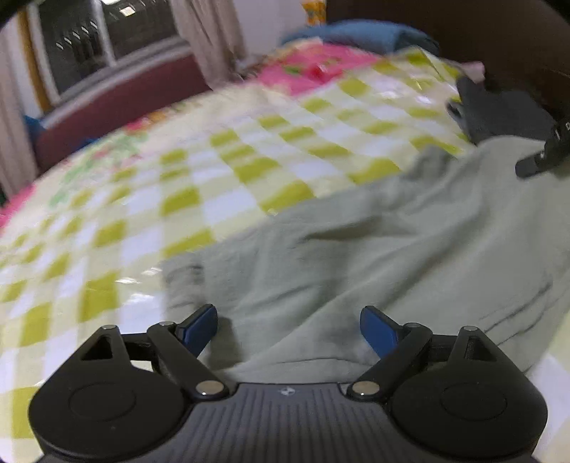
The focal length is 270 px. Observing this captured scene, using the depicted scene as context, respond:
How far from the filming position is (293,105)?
57.0 cm

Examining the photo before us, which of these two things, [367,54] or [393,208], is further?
[367,54]

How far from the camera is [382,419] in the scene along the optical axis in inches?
1.85

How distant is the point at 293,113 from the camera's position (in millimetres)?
536

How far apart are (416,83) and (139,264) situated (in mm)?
628

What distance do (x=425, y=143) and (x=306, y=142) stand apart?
0.619 feet

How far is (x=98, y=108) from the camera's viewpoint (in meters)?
1.453

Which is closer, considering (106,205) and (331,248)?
(331,248)

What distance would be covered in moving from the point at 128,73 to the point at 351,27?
1829mm

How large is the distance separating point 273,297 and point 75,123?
2293mm

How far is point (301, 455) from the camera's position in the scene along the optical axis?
3.8cm

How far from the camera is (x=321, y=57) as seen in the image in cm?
66.0

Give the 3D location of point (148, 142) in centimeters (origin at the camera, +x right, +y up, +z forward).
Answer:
(-36.5, 27.5, 59.5)

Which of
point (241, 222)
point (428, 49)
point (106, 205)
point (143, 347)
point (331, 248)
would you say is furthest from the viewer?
point (428, 49)

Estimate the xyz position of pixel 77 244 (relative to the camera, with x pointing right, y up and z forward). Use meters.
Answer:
(-0.310, 0.003, 0.305)

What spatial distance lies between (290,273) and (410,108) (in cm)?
44.0

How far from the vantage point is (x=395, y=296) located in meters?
0.156

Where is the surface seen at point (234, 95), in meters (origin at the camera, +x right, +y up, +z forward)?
(-0.165, 0.484, 0.742)

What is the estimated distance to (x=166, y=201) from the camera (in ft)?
1.083

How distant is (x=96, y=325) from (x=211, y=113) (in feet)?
2.095

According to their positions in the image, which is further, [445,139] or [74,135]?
[74,135]

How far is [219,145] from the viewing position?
47.5cm

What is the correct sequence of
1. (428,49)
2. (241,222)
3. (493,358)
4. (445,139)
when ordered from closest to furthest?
(493,358), (241,222), (445,139), (428,49)
